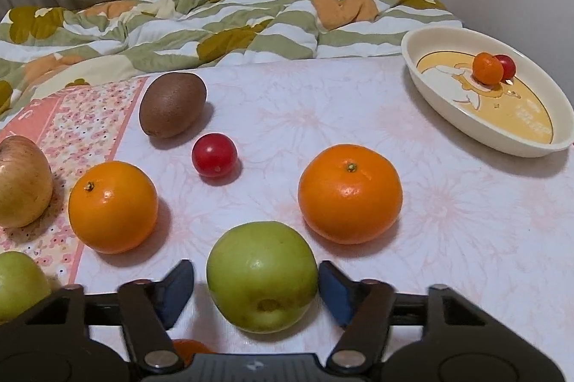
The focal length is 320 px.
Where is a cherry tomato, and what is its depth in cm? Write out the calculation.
Pixel: (215, 154)
Edge pixels: (192, 155), (237, 155)
Span in the image = 237 - 192 = 45 px
Real span ~ 3.0 cm
Depth = focal length * real span / span in the image = 320 * 3.0 / 45 = 21.3 cm
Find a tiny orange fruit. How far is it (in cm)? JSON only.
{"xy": [486, 69], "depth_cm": 24.1}
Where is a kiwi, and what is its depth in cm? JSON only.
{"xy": [173, 106], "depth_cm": 23.3}
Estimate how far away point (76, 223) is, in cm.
16.8
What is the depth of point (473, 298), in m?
0.147
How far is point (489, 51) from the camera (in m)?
0.273
